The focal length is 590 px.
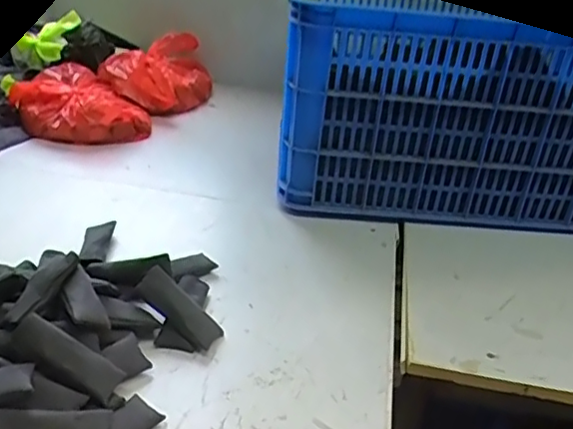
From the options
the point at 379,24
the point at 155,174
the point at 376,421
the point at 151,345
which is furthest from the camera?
the point at 155,174

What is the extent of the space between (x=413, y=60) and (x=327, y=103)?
12.8 centimetres

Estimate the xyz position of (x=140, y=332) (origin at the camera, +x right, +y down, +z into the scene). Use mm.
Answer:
(-158, 128, 633)

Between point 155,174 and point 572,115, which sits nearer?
point 572,115

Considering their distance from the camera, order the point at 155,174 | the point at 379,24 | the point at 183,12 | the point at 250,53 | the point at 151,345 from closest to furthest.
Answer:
the point at 151,345
the point at 379,24
the point at 155,174
the point at 250,53
the point at 183,12

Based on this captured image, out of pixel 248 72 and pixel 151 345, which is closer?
pixel 151 345

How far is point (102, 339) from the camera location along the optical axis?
59.7 cm

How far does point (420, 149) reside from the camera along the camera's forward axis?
831mm

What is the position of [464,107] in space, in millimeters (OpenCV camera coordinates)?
(240, -145, 790)

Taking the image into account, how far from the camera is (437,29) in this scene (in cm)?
72.4

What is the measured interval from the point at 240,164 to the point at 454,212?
0.370 metres

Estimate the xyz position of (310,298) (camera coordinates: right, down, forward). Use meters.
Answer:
(0.031, 0.106, 0.734)

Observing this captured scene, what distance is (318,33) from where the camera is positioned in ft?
2.493

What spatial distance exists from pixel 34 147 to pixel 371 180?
602mm

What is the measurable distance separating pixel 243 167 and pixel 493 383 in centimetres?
54.7

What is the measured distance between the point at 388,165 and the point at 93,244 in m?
0.422

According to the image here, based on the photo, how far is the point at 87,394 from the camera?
0.537 meters

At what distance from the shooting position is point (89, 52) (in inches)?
48.76

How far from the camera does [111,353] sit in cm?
59.3

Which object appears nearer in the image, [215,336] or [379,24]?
[215,336]

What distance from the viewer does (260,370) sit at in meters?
0.616

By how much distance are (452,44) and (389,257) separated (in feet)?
0.987

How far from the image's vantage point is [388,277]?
799mm
